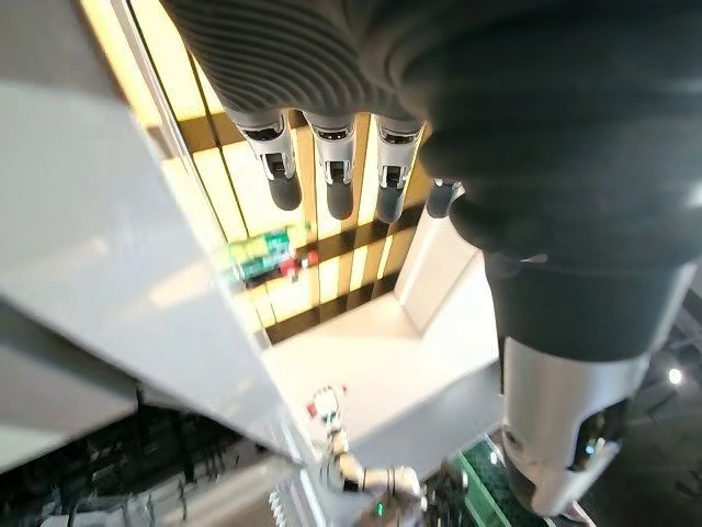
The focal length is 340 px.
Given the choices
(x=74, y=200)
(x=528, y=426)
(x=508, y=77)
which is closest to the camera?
(x=508, y=77)

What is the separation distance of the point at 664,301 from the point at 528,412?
0.171 feet

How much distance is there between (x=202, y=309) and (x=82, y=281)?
0.046 m

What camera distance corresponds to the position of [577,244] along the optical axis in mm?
62

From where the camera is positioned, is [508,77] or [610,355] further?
[610,355]

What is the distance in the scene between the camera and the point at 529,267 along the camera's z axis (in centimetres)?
7.2

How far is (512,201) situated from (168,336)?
12.6 centimetres

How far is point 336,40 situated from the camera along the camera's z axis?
0.215ft

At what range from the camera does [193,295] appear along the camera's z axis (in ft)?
0.402

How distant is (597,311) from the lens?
0.235 feet

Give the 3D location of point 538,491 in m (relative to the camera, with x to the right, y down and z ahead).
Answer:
(0.071, 0.082, 0.136)

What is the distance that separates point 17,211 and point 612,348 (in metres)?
0.127

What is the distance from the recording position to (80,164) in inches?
2.69

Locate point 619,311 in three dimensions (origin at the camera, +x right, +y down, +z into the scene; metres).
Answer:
(0.054, 0.006, 0.071)

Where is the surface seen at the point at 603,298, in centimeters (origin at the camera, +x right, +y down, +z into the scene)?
(5.0, 0.3, 7.0)

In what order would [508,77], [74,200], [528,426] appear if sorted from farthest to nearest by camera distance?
[528,426], [74,200], [508,77]

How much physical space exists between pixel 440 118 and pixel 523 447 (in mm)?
117

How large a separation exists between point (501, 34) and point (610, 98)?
0.018 meters

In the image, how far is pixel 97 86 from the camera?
0.199 ft

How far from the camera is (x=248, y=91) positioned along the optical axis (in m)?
0.084

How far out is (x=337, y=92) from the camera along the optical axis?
0.266ft

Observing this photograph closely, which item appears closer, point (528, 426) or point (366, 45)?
point (366, 45)
